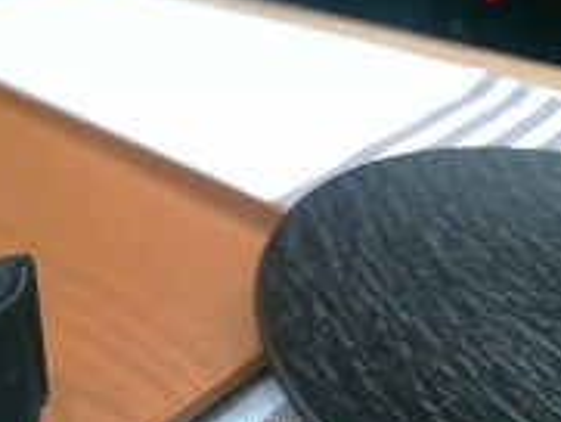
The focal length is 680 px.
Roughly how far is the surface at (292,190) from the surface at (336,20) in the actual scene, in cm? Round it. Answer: 32 cm
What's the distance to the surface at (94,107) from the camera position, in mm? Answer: 431 mm
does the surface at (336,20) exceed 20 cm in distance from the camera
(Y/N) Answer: Y
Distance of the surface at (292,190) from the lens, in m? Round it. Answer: 0.33 m
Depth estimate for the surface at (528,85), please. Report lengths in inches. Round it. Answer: 18 in
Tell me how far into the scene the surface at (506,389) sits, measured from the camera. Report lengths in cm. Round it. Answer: 20 cm
